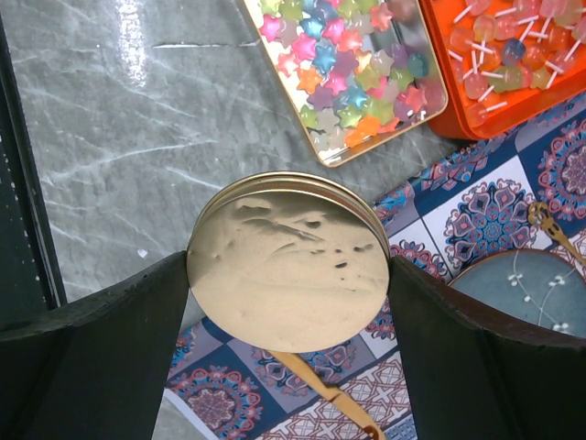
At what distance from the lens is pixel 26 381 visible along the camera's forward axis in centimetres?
6.2

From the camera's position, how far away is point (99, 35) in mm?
278

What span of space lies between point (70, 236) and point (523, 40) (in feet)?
1.449

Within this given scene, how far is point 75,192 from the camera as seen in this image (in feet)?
0.999

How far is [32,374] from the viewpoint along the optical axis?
6.3cm

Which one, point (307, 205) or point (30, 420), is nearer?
point (30, 420)

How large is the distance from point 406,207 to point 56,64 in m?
0.324

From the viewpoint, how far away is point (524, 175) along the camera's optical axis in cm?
36.5

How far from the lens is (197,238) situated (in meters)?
0.134

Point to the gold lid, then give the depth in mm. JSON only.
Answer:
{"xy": [288, 261], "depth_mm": 134}

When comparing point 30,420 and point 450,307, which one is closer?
point 30,420

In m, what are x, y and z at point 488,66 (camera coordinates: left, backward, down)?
(-0.169, -0.321, -0.137)

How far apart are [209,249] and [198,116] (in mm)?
203

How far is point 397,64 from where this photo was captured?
0.308 meters

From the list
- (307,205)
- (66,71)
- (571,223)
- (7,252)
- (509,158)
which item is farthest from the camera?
(571,223)

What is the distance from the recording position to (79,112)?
0.290 m

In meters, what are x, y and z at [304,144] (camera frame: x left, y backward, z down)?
(-0.004, -0.324, -0.067)

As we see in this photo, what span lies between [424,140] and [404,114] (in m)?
0.038
